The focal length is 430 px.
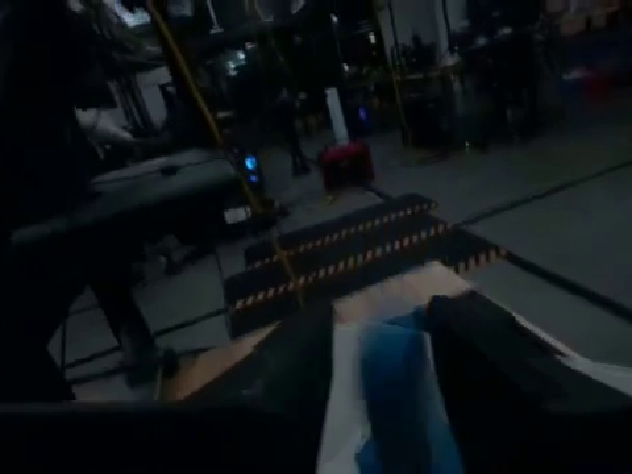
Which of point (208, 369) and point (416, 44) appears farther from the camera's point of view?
point (416, 44)

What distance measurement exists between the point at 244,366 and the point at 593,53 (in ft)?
17.25

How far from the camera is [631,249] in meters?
1.87

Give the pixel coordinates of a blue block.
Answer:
[389,382]

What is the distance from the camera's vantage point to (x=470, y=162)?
372.2 centimetres

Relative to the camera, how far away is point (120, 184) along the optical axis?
75.2cm

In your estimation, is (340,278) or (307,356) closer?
(307,356)

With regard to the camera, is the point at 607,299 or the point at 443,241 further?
the point at 443,241

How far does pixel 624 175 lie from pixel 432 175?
1.46 meters

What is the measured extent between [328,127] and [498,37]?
6.503 ft

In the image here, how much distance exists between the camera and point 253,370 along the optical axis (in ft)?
0.22

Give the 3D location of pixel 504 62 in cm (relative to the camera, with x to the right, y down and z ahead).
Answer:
(175.6, -162.4, 386.2)

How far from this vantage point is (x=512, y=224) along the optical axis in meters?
2.44

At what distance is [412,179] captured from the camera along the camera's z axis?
146.77 inches

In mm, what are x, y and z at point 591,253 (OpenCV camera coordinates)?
(1308, 78, 1940)

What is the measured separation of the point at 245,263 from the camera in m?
2.89

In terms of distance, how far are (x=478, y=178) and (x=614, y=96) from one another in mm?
2388

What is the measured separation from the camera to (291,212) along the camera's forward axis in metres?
3.62
